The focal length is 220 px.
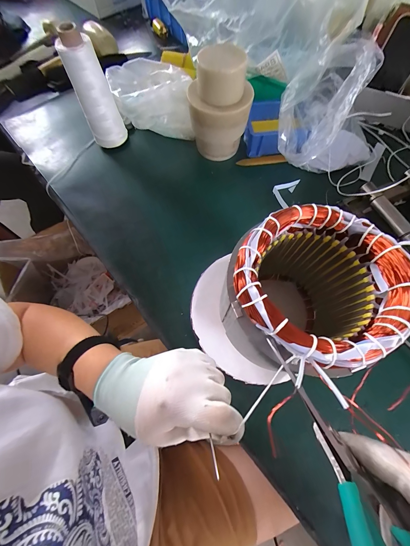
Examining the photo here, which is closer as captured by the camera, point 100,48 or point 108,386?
point 108,386

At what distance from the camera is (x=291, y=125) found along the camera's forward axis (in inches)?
15.53

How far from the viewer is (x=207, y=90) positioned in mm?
349

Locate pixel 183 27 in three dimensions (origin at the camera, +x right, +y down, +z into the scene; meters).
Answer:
(-0.038, -0.447, 0.400)

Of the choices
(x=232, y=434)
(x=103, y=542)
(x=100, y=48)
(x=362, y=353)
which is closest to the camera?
(x=362, y=353)

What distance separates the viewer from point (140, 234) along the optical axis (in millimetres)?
418

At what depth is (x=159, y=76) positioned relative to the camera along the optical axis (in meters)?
0.435

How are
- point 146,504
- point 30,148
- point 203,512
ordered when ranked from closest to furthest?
point 146,504 < point 203,512 < point 30,148

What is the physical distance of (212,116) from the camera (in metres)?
0.356

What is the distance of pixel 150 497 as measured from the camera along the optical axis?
0.352 metres

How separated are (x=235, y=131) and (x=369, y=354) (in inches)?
15.71

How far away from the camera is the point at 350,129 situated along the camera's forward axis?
0.437m

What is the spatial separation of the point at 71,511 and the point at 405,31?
0.826m

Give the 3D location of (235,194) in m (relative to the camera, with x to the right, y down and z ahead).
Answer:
(0.062, -0.164, 0.458)

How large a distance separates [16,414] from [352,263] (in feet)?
1.173

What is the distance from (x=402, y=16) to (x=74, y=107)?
2.128ft

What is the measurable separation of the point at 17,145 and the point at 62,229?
1.061 feet

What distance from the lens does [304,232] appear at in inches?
8.93

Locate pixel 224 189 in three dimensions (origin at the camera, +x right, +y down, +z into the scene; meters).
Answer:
(0.040, -0.174, 0.461)

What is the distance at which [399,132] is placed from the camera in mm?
484

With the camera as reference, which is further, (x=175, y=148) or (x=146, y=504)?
(x=175, y=148)

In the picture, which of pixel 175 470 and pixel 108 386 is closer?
pixel 108 386

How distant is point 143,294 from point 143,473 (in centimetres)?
28.4
